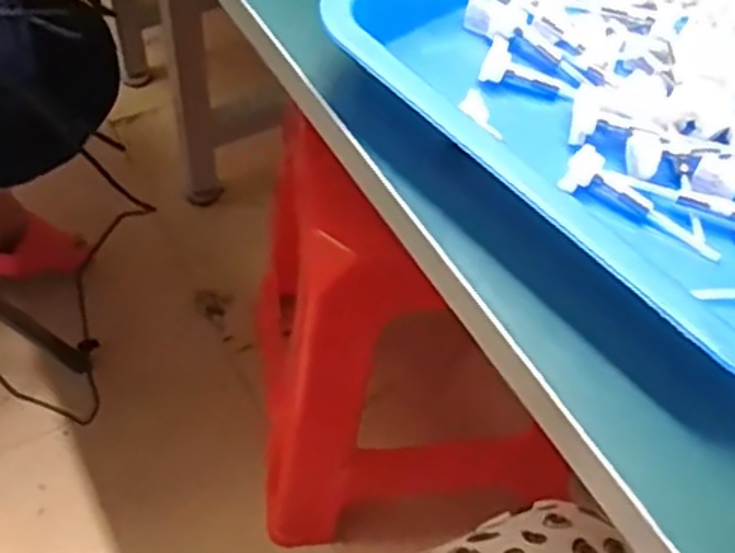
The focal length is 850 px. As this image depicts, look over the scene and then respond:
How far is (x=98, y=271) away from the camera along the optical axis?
3.889 ft

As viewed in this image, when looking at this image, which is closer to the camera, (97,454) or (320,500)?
(320,500)

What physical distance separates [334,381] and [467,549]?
27.7cm

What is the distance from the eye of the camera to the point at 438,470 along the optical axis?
0.937 m

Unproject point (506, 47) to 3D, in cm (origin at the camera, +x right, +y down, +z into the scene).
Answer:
(6.2, -10.1, 37.7)

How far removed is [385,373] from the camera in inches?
42.51

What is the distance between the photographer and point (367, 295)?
0.700 metres

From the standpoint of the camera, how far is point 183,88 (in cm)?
120.2

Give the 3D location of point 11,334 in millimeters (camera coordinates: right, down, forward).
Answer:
(-477, 78, 1141)

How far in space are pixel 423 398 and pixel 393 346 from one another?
74 millimetres

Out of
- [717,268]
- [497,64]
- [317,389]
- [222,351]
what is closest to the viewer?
[717,268]

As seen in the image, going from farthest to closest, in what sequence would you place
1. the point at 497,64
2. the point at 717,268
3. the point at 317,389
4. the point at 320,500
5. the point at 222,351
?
the point at 222,351 > the point at 320,500 > the point at 317,389 > the point at 497,64 > the point at 717,268

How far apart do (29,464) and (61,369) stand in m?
0.133

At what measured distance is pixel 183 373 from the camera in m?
1.149

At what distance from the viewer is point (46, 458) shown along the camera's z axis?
106.8 centimetres

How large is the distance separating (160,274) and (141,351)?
132mm

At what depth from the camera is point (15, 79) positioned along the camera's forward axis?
0.780 meters

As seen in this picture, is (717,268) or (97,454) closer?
(717,268)

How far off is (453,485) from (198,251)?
55.4cm

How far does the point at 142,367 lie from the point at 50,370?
12.0 centimetres

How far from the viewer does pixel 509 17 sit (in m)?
0.394

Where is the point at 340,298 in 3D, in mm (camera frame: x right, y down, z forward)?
(-22, 18, 702)

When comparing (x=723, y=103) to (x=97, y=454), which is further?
(x=97, y=454)
